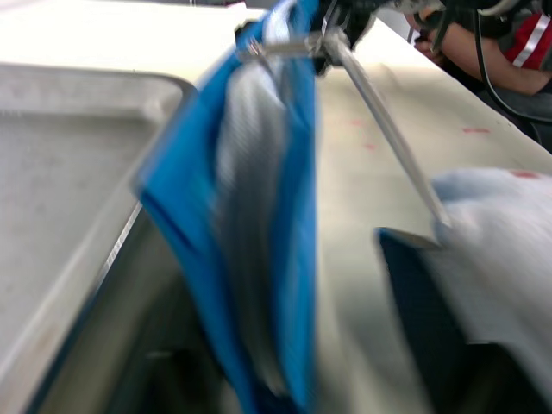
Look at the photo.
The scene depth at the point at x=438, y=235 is 81 millimeters.
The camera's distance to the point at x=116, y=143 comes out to 219 millimeters.
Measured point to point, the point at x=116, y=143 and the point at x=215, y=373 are 195 millimeters apart.
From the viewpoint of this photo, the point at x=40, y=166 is 197 millimeters away.
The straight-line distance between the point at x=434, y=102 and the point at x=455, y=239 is 262 millimeters.
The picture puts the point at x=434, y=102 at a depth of 299 millimeters.
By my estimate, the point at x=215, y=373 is 62 millimeters from the camera.
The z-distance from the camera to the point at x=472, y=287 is 66 millimeters.
